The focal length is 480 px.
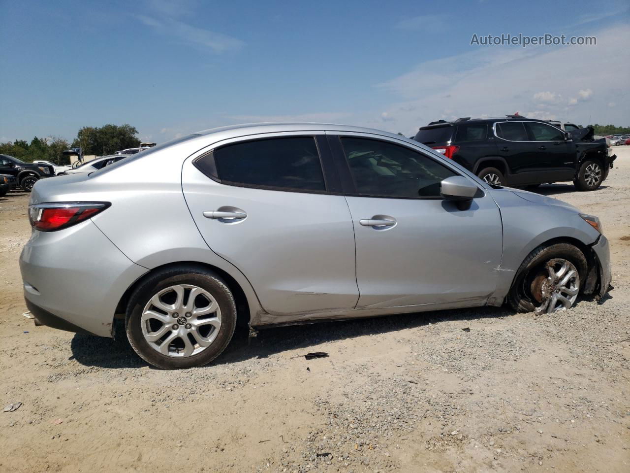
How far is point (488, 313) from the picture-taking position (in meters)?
4.32

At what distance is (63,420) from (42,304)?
0.79 meters

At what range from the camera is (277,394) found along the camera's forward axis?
3.06 metres

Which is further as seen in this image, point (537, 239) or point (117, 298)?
point (537, 239)

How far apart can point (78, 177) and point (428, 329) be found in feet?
9.72

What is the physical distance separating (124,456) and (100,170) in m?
1.98

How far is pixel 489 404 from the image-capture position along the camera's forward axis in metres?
2.86

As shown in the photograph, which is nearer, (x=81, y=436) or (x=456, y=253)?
(x=81, y=436)

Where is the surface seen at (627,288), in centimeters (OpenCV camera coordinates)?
(315, 52, 481)

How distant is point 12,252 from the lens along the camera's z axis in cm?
768

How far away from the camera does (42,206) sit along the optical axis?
312cm

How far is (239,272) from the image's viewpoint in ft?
10.8

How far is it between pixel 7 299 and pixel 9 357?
70.4 inches

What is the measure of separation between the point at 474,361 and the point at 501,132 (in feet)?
30.3

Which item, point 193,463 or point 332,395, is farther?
point 332,395

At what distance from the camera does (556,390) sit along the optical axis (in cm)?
300

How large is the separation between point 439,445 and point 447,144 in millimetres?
9243

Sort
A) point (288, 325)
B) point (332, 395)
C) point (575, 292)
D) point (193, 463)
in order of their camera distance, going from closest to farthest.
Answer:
point (193, 463) → point (332, 395) → point (288, 325) → point (575, 292)

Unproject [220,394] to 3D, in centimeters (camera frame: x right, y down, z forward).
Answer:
(-61, 101, 306)

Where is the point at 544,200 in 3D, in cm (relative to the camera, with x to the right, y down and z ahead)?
(206, -32, 429)

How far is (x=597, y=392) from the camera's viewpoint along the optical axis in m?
2.96

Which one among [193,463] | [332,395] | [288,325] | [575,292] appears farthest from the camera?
[575,292]

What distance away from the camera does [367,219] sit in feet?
11.6
